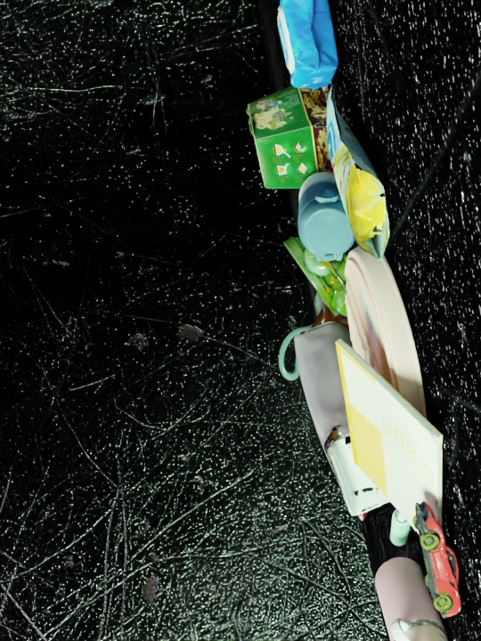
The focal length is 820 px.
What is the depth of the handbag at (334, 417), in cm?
100.1
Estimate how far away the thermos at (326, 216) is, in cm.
91.7
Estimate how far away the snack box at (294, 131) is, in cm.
103.9
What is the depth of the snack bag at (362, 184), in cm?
79.0
